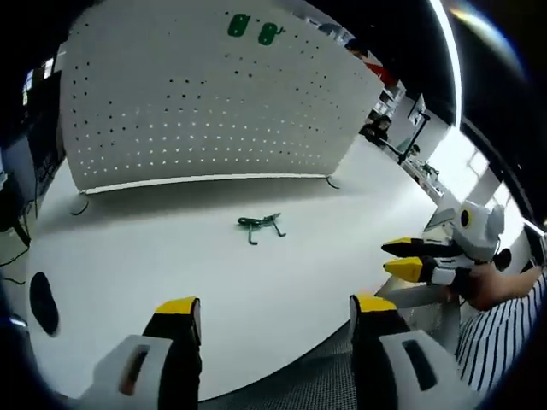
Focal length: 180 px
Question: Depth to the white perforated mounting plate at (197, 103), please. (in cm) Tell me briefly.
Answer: 24 cm.

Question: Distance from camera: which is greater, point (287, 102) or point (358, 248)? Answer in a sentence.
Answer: Point (358, 248) is more distant.

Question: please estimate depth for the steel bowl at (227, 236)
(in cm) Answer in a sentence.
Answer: I don't see the steel bowl anywhere in the frame.

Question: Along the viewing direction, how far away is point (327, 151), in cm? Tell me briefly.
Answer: Around 48 cm.

